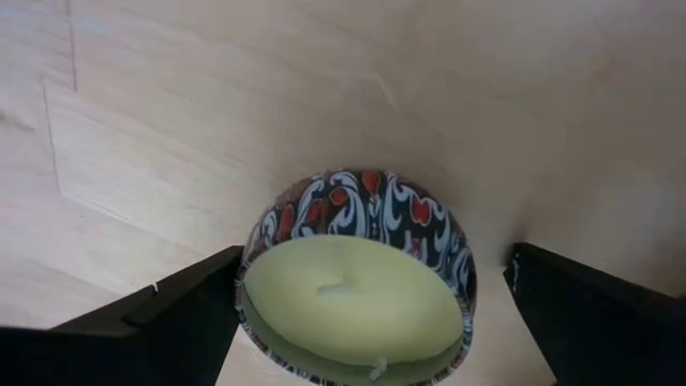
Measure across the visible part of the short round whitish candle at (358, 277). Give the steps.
Actual size ≈ 6.0 cm
Edge pixels: (237, 275), (475, 279)
Apparent size = √((475 − 237)² + (279 − 275)²) = 238 px
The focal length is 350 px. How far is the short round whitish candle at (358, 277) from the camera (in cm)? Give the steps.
Depth = focal length × actual size / apparent size = 350 × 6.0 / 238 = 8.8 cm
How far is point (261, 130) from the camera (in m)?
0.101
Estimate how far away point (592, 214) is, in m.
0.094
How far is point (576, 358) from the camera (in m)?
0.078
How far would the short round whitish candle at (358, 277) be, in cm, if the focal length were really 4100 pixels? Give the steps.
Depth = focal length × actual size / apparent size = 4100 × 6.0 / 238 = 103.4 cm
